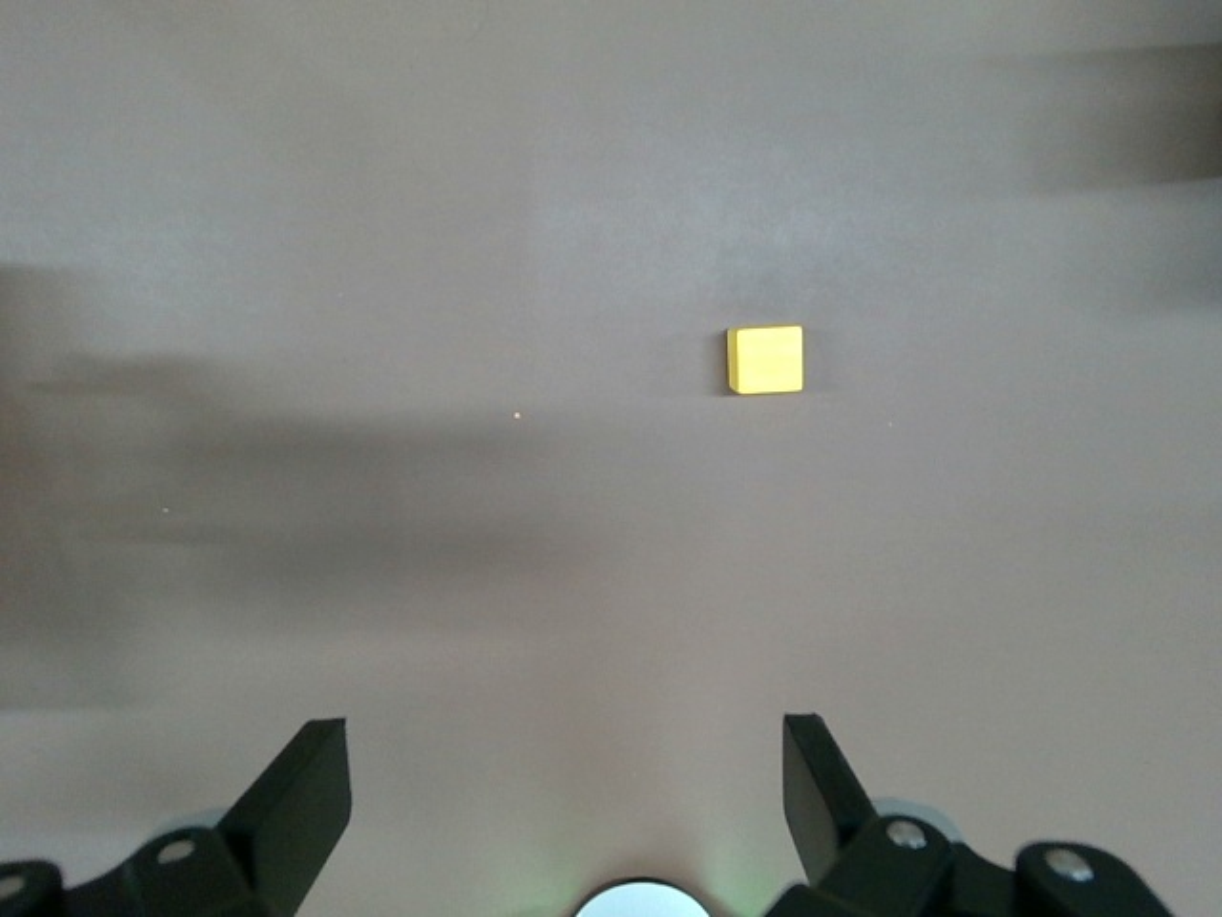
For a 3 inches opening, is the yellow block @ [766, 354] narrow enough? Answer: Yes
